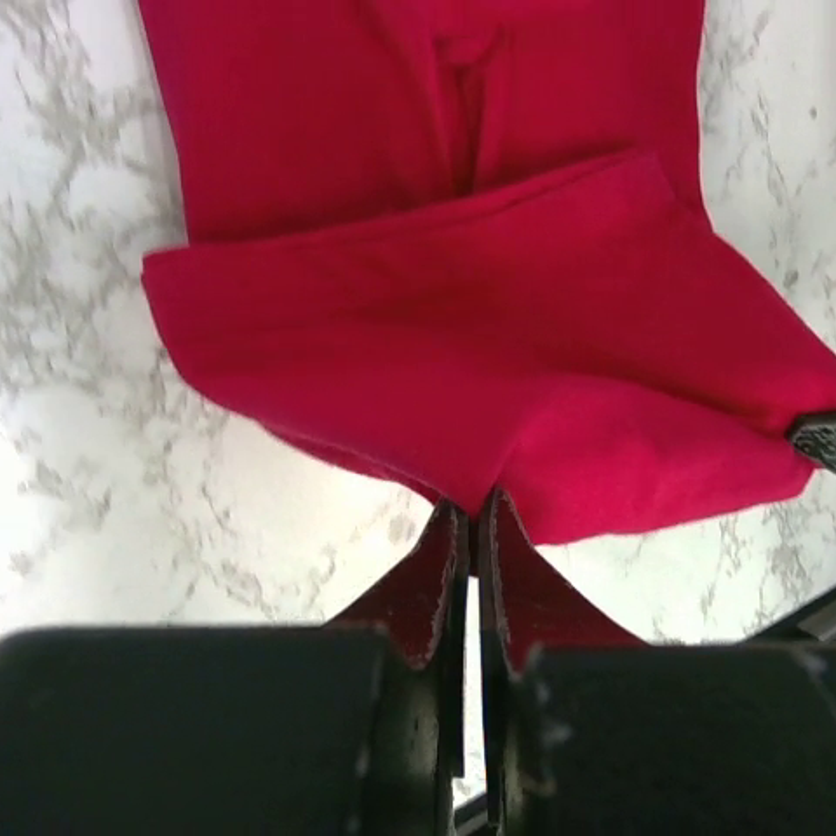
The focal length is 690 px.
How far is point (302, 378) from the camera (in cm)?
19.0
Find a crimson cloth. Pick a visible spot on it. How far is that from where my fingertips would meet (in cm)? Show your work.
Where the fingertips would meet: at (475, 506), depth ≈ 14.9 cm
Crimson cloth: at (457, 274), depth ≈ 23.7 cm
Ahead = object depth - fingertip depth = 23.7 - 14.9 = 8.8 cm
Right of the fingertips ≈ -0.7 cm
Down from the fingertips ≈ -6.9 cm
Total distance = √(ahead² + right² + down²) = √(8.8² + (-0.7)² + (-6.9)²) = 11.2 cm
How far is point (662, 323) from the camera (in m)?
0.240
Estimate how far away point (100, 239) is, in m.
0.208
